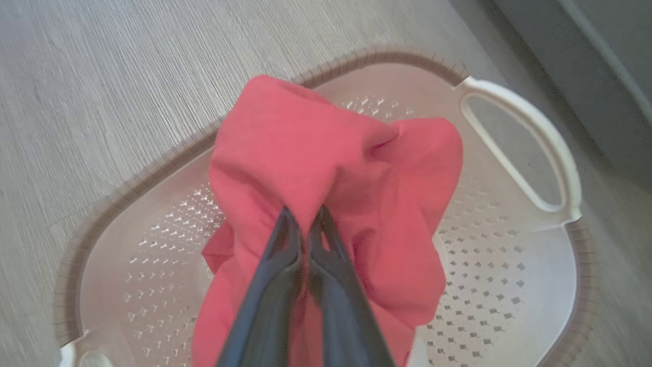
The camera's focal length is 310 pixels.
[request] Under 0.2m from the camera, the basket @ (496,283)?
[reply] nope
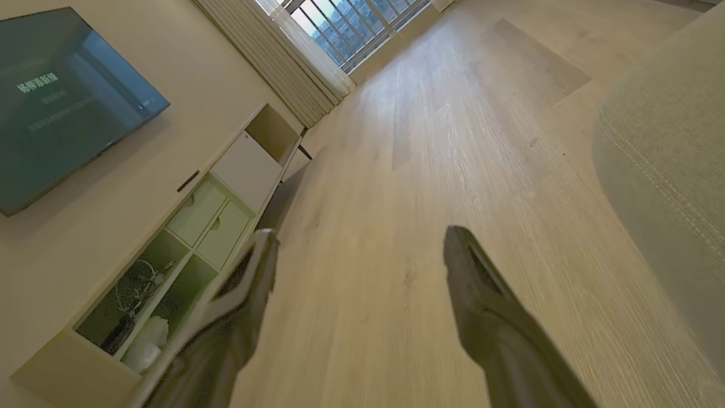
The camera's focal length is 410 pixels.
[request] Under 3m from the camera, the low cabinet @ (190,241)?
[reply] yep
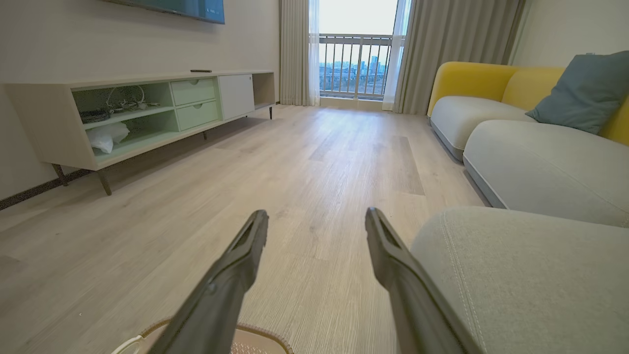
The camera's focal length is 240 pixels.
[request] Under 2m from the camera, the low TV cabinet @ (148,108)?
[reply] yep
